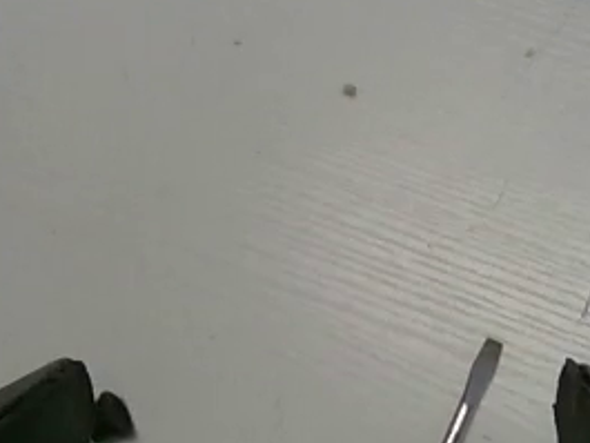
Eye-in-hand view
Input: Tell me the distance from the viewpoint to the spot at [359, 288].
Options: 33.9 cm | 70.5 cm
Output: 33.9 cm
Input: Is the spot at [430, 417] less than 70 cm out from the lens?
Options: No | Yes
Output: Yes
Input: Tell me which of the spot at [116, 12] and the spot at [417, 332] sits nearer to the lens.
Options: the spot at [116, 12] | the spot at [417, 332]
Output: the spot at [417, 332]
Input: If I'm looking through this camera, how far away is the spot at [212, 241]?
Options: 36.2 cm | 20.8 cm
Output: 36.2 cm
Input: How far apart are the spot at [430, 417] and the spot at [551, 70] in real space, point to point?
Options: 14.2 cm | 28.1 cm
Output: 14.2 cm
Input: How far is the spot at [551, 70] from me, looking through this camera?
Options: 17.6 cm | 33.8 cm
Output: 33.8 cm
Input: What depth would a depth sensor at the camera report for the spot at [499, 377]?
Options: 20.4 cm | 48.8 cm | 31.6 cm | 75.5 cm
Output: 31.6 cm
